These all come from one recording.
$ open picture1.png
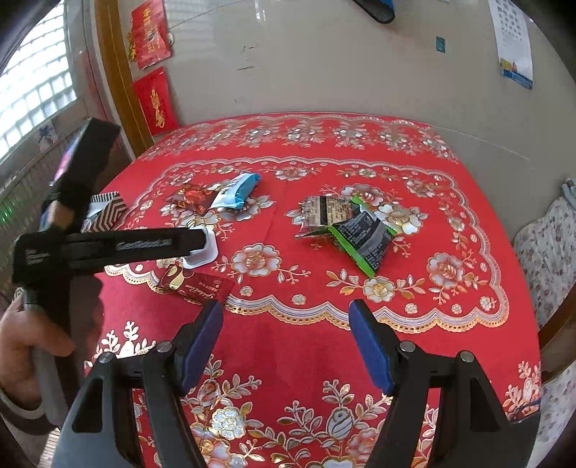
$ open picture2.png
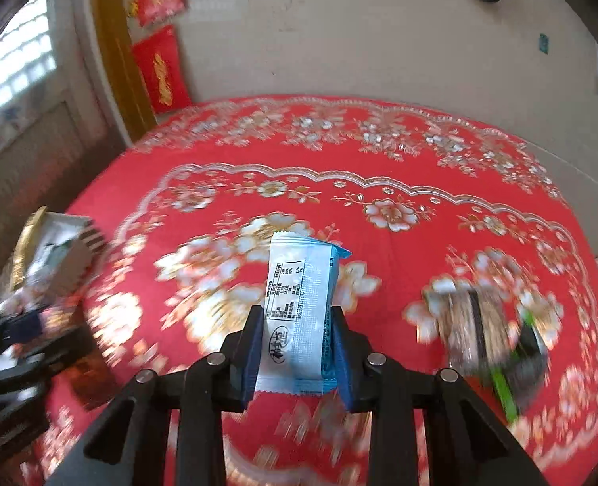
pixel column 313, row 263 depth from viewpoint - 0.12 m
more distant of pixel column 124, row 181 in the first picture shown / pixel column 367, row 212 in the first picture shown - Pixel column 124, row 181 in the first picture shown
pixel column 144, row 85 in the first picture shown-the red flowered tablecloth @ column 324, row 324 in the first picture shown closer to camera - The red flowered tablecloth @ column 324, row 324 in the first picture shown
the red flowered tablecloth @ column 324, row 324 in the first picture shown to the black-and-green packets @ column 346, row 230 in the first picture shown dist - 0.09 m
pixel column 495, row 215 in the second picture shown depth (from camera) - 0.20 m
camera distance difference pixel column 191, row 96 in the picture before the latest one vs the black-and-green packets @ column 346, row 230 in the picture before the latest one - 0.37 m
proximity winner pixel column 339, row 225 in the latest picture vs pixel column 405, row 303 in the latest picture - Pixel column 405, row 303 in the latest picture
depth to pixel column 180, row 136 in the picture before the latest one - 0.56 m
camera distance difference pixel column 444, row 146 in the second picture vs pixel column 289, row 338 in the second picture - 0.19 m
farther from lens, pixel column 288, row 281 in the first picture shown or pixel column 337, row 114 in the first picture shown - Pixel column 337, row 114 in the first picture shown
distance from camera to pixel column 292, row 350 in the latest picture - 0.10 m
